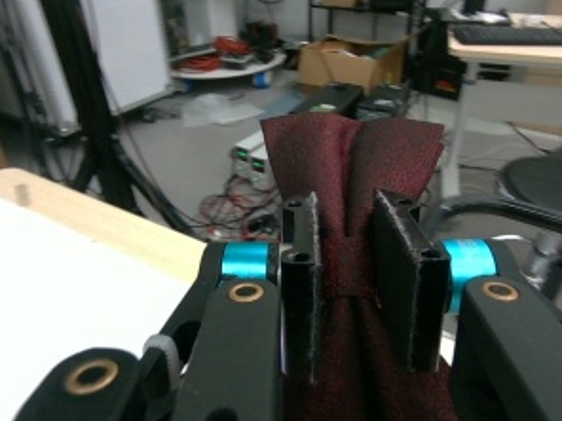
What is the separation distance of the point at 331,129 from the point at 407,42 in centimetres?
266.9

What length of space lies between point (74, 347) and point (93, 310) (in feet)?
0.13

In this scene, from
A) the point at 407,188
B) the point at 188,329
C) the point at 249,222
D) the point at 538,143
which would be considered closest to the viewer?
the point at 188,329

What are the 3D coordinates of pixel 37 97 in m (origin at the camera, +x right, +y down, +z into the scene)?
(-0.622, -0.289, 1.086)

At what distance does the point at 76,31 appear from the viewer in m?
1.13

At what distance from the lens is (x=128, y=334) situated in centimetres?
34.6

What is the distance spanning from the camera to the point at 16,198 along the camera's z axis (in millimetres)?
563

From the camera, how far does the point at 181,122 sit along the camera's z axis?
2.41 metres

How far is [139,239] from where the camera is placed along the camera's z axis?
48.0cm

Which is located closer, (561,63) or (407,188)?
(407,188)

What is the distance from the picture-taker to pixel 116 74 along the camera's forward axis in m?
2.17

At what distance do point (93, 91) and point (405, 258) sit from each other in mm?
1329

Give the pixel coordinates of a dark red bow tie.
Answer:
(354, 156)

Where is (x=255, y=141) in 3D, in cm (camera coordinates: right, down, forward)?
(-10.8, -30.1, 180.5)

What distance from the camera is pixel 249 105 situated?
2.56 metres

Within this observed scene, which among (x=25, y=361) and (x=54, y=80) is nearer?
(x=25, y=361)

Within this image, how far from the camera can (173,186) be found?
1829 mm

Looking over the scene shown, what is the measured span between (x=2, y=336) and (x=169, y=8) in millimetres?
2993
